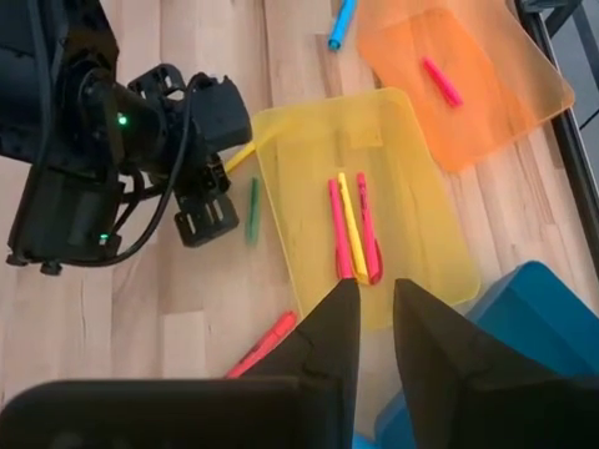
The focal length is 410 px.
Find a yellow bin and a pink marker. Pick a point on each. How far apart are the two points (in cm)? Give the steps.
Yellow bin: at (348, 135), depth ≈ 51.8 cm
Pink marker: at (451, 94), depth ≈ 54.9 cm
Difference in the image plane ≈ 15.4 cm
Depth difference = 54.9 - 51.8 = 3.1 cm
Straight-line distance = sqrt(difference in the image plane^2 + depth difference^2) = sqrt(15.4^2 + 3.1^2) = 15.7 cm
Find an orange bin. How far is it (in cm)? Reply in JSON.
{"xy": [464, 33], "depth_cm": 59.7}
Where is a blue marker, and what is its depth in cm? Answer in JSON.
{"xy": [340, 29], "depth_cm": 55.0}
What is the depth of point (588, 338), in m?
0.451
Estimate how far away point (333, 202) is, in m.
0.484
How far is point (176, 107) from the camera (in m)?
0.352
